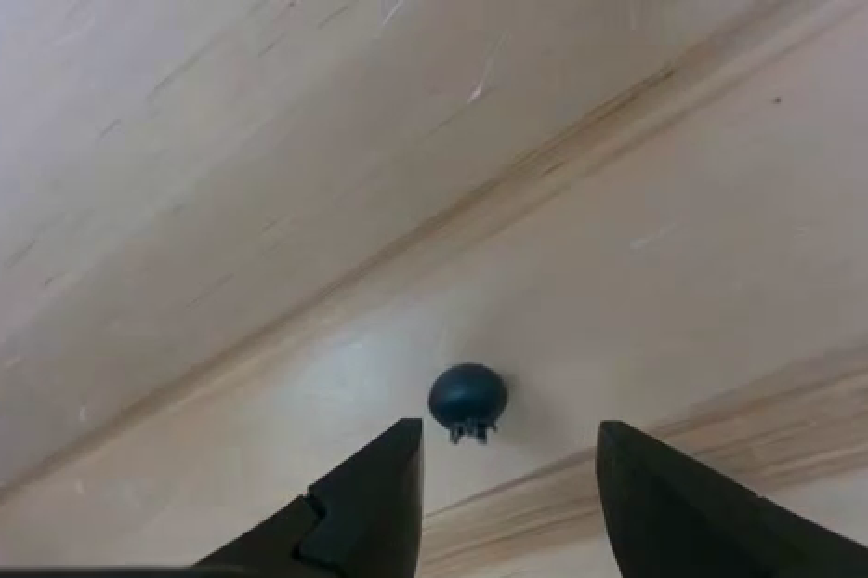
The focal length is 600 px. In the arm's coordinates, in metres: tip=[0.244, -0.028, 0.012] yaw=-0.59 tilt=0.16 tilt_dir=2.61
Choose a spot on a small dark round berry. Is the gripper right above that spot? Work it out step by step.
Small dark round berry: pixel (467, 394)
Spot straight below the gripper: (525, 361)
Error right in the image ≈ -0.010 m
Error up in the image ≈ 0.003 m
Image right, in the arm's axes = (cos(yaw), sin(yaw)) = (cos(-0.59), sin(-0.59)) = (0.831, -0.556)
Image up, in the arm's axes = (-sin(yaw), cos(yaw)) = (0.556, 0.831)
Move = error right × image right + error up × image up = -0.010 × (0.831, -0.556) + 0.003 × (0.556, 0.831) = (-0.007, 0.008) m
Target = tip + move = (0.244, -0.028) + (-0.007, 0.008) = (0.237, -0.020) m
Length of the move = √((-0.007)² + 0.008²) = 0.011 m
Lined up (within 0.02 m)? 0.011 < 0.02, so yes
